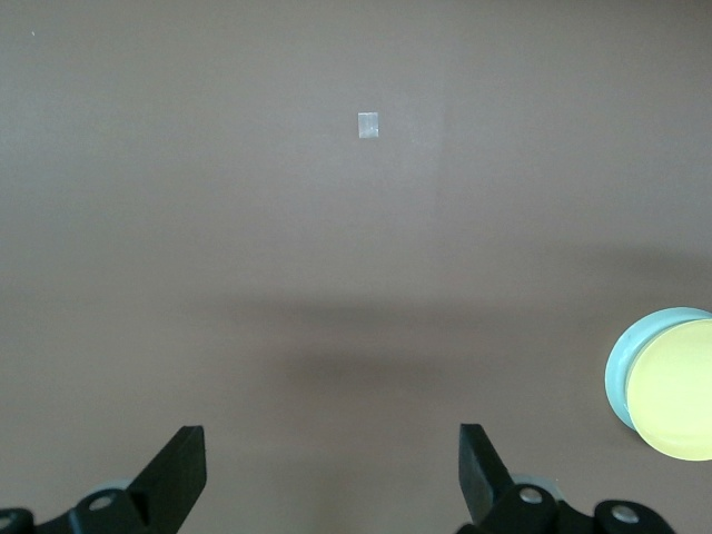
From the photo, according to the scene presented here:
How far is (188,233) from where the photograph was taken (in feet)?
1.813

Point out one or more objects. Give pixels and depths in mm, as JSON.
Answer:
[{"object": "yellow plate", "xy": [679, 389], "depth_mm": 542}]

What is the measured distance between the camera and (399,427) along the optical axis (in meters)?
0.581

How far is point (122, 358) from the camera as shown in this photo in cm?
58.0

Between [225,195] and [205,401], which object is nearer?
[225,195]

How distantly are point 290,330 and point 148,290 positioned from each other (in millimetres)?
195

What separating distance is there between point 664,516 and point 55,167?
36.80 inches

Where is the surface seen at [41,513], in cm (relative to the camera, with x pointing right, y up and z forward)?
(-45.6, -34.7, 61.6)

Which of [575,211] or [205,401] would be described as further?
[205,401]

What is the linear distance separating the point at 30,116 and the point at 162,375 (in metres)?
0.370

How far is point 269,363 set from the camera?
57.4 centimetres

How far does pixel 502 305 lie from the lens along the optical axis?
553 millimetres

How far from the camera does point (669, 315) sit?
1.787 feet

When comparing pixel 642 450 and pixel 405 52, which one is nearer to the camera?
pixel 405 52

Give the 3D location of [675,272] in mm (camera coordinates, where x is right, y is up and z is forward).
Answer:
(401, 0, 541)

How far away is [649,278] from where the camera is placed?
21.38 inches

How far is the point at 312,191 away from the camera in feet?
1.773

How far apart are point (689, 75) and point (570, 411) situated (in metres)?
0.437
